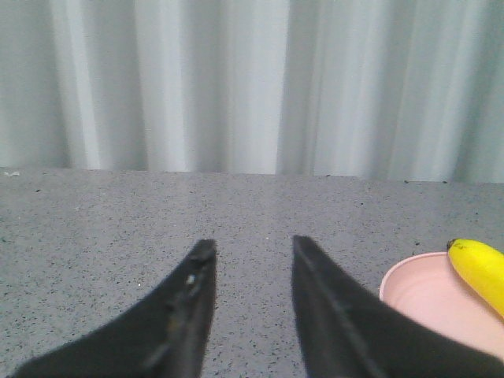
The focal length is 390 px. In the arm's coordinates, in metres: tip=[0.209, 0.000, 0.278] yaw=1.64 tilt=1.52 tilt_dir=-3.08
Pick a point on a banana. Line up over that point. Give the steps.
Banana: at (478, 263)
Spot straight below the gripper: below the image
Error right in the image ≈ 0.222 m
Error up in the image ≈ 0.200 m
Image right, in the arm's axes = (cos(yaw), sin(yaw)) = (cos(1.64), sin(1.64)) = (-0.069, 0.998)
Image up, in the arm's axes = (-sin(yaw), cos(yaw)) = (-0.998, -0.069)
Move = error right * image right + error up * image up = 0.222 * (-0.069, 0.998) + 0.200 * (-0.998, -0.069) = (-0.215, 0.208) m
Goal = tip + move = (0.209, 0.000) + (-0.215, 0.208) = (-0.006, 0.208) m
Length of the move = sqrt((-0.215)^2 + 0.208^2) = 0.299 m
Lined up before the move (within 0.02 m)? 0.299 >= 0.02, so no
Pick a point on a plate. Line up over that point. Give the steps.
Plate: at (422, 287)
Spot straight below the gripper: below the image
Error right in the image ≈ 0.187 m
Error up in the image ≈ 0.215 m
Image right, in the arm's axes = (cos(yaw), sin(yaw)) = (cos(1.64), sin(1.64)) = (-0.069, 0.998)
Image up, in the arm's axes = (-sin(yaw), cos(yaw)) = (-0.998, -0.069)
Move = error right * image right + error up * image up = 0.187 * (-0.069, 0.998) + 0.215 * (-0.998, -0.069) = (-0.227, 0.172) m
Goal = tip + move = (0.209, 0.000) + (-0.227, 0.172) = (-0.018, 0.172) m
Length of the move = sqrt((-0.227)^2 + 0.172^2) = 0.285 m
Lined up before the move (within 0.02 m)? 0.285 >= 0.02, so no
